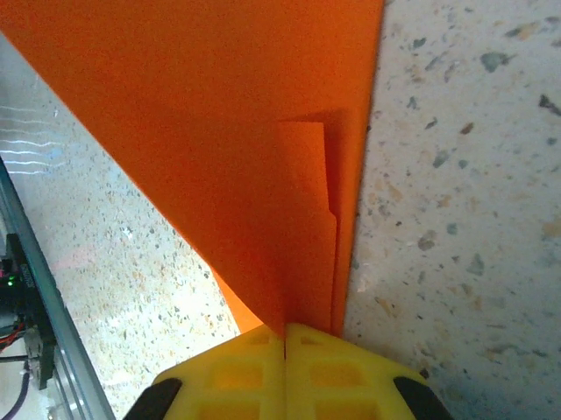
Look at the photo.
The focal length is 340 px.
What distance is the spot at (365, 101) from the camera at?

about 7.5cm

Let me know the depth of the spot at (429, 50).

about 6.6cm

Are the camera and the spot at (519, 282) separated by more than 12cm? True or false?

false

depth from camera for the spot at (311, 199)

about 8.5cm

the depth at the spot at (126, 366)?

about 19.0cm

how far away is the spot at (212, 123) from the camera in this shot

about 10.0cm

